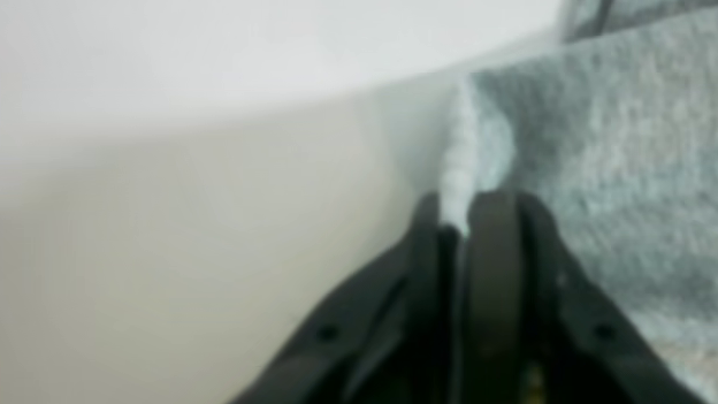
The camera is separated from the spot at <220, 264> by 13.1 centimeters.
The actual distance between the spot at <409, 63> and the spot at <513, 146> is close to 2.6 centimeters.
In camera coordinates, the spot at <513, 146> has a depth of 12.4 centimeters.
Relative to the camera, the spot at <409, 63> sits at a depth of 12.7 centimeters.
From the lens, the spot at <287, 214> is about 13.0 centimeters away.
